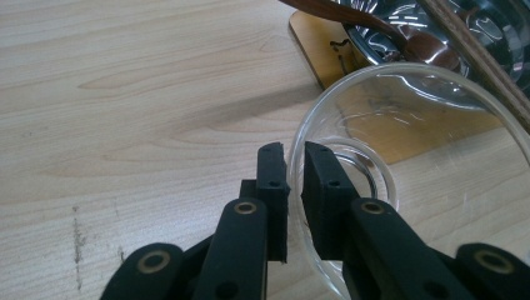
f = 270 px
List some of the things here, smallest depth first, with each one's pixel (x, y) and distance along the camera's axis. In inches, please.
1. brown wooden stick: [495, 79]; 5.4 in
2. wooden spoon: [415, 45]; 7.6 in
3. wooden board: [326, 46]; 8.1 in

